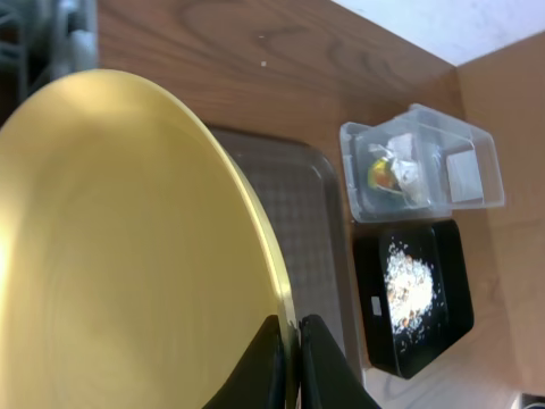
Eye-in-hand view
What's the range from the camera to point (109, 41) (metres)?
Approximately 0.303 m
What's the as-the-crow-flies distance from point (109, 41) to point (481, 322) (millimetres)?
Approximately 808 mm
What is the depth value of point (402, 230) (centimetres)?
Approximately 56.5 cm
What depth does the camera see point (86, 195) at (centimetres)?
Approximately 17.0 cm
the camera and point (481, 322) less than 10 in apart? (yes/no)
No
